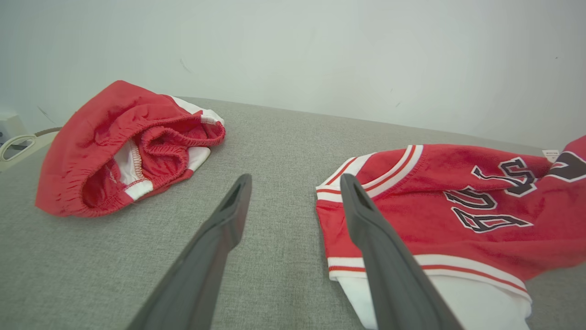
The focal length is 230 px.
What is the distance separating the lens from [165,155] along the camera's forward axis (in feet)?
0.672

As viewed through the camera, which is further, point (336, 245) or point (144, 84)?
point (144, 84)

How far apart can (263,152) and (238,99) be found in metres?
0.353

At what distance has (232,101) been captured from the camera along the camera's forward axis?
0.572 meters

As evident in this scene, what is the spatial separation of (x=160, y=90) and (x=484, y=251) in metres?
0.668

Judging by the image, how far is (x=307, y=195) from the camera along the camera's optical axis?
215mm

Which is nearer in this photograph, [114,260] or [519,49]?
[114,260]

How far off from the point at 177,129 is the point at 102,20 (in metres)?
0.483

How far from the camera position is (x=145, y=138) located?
0.199 meters

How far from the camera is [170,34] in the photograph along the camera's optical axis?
1.620 ft

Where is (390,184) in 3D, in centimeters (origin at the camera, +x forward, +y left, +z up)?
(21.4, -9.6, -2.4)

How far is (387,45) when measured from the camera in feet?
1.655

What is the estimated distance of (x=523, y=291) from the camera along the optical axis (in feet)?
0.482

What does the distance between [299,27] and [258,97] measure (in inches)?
7.32

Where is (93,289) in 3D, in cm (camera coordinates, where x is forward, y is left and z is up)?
(13.5, 12.6, -8.4)

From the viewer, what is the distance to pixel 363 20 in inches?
18.84
